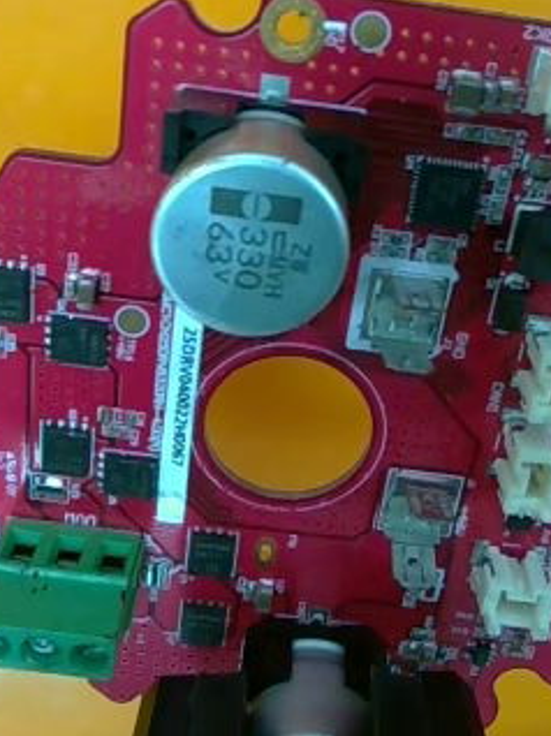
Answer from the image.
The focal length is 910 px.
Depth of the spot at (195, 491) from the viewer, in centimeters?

I'd estimate 12.0 cm.

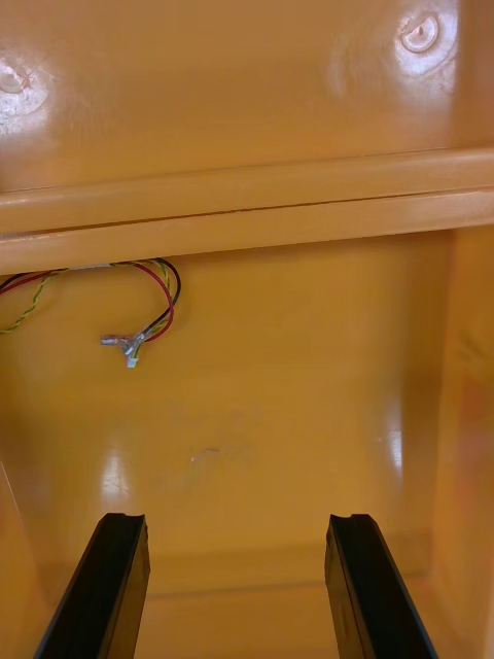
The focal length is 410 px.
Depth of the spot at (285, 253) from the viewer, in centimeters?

I'd estimate 23.5 cm.

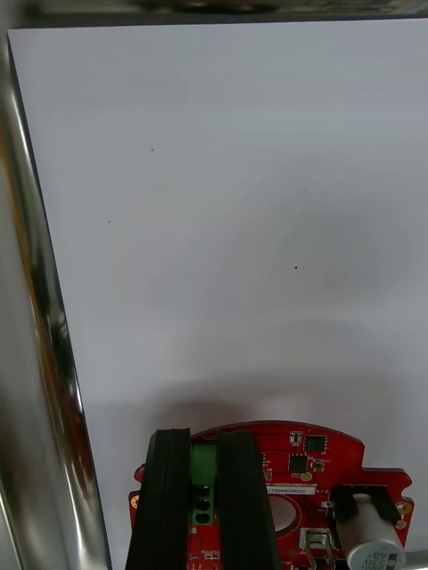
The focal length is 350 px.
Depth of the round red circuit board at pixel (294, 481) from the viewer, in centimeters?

I'd estimate 11.7 cm.

